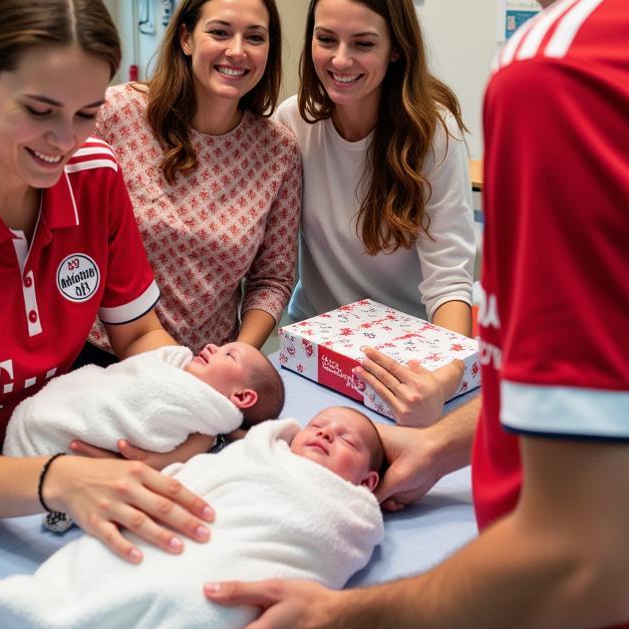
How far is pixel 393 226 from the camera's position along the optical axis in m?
2.15

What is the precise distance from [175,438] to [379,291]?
3.00 feet

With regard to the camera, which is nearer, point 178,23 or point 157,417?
point 157,417

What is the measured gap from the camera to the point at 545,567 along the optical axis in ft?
2.45

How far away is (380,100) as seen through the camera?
2212 mm

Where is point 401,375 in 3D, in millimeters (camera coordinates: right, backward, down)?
(153, -1746, 107)

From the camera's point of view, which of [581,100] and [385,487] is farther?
[385,487]

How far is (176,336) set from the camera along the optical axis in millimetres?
2167

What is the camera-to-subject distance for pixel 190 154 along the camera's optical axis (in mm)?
2108

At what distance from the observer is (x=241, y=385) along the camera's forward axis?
1643mm

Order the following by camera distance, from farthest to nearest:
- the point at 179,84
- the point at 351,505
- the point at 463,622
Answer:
the point at 179,84, the point at 351,505, the point at 463,622

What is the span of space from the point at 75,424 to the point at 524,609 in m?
0.86

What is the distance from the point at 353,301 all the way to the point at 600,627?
157 cm

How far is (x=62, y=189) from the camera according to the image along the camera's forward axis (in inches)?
63.0

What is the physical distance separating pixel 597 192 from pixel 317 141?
164 centimetres

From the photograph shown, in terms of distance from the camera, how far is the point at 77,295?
163 centimetres

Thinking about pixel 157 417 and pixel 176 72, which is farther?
pixel 176 72

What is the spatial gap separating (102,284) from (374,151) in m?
0.78

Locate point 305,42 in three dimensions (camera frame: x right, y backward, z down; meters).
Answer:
(-0.02, -2.23, -0.63)

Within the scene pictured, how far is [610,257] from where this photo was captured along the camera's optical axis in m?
0.67

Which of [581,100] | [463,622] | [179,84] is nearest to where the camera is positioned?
[581,100]

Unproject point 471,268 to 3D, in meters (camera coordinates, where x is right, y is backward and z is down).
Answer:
(0.37, -2.30, -0.11)

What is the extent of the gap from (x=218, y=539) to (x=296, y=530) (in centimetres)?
9
